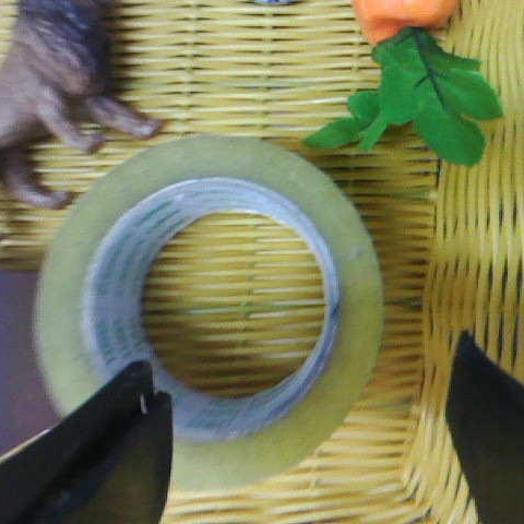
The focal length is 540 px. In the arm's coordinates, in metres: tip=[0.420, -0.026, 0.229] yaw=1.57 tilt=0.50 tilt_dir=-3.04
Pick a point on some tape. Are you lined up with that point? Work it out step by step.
Tape: at (359, 294)
Spot straight below the gripper: (317, 372)
Gap right in the image ≈ 0.015 m
Gap up in the image ≈ 0.025 m
Image right, in the arm's axes = (cos(yaw), sin(yaw)) = (cos(1.57), sin(1.57)) = (0.001, 1.000)
Image up, in the arm's axes = (-sin(yaw), cos(yaw)) = (-1.000, 0.001)
Move = gap right × image right + gap up × image up = 0.015 × (0.001, 1.000) + 0.025 × (-1.000, 0.001) = (-0.025, 0.015) m
Target = tip + move = (0.420, -0.026) + (-0.025, 0.015) = (0.395, -0.011) m
Length of the move = √((-0.025)² + 0.015²) = 0.029 m
Lined up (within 0.02 m)? 0.029 ≥ 0.02, so no
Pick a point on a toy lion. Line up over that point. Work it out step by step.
Toy lion: at (48, 76)
Spot straight below the gripper: (317, 372)
Gap right in the image ≈ -0.101 m
Gap up in the image ≈ 0.113 m
Image right, in the arm's axes = (cos(yaw), sin(yaw)) = (cos(1.57), sin(1.57)) = (0.001, 1.000)
Image up, in the arm's axes = (-sin(yaw), cos(yaw)) = (-1.000, 0.001)
Move = gap right × image right + gap up × image up = -0.101 × (0.001, 1.000) + 0.113 × (-1.000, 0.001) = (-0.113, -0.101) m
Target = tip + move = (0.420, -0.026) + (-0.113, -0.101) = (0.307, -0.127) m
Length of the move = √((-0.113)² + (-0.101)²) = 0.152 m
Lined up before the move (within 0.02 m)? 0.152 ≥ 0.02, so no
